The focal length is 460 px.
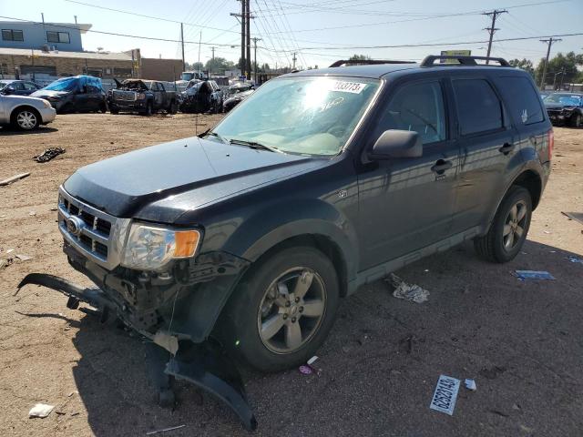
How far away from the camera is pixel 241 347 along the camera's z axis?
267 centimetres

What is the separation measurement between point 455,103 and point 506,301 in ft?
5.90

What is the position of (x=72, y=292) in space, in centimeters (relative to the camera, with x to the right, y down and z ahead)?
(-156, 53, 326)

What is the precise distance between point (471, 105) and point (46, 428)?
3.92 meters

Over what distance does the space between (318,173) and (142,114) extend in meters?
22.3

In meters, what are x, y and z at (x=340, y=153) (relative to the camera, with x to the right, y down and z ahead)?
(0.33, -0.43, 3.05)

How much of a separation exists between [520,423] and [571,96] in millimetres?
24508

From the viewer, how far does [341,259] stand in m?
3.06

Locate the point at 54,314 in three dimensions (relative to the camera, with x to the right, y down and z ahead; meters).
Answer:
(-1.86, 0.75, 3.58)

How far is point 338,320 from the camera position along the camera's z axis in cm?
366

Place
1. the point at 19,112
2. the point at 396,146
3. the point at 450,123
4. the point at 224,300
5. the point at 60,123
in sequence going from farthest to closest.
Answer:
the point at 60,123 → the point at 19,112 → the point at 450,123 → the point at 396,146 → the point at 224,300

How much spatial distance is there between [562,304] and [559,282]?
538mm

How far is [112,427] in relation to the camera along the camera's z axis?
8.09 feet

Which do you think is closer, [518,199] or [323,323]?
[323,323]

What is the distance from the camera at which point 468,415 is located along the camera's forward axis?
2.63m

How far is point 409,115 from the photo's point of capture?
3508 millimetres

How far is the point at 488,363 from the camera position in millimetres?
3131

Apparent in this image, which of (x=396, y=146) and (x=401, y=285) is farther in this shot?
(x=401, y=285)

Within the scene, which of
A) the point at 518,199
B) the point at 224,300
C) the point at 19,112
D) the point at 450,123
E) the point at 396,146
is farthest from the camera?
the point at 19,112

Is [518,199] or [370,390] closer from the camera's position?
[370,390]

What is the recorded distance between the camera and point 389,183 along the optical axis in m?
3.24

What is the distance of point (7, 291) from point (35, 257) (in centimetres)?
78

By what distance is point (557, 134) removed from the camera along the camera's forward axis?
62.3 ft
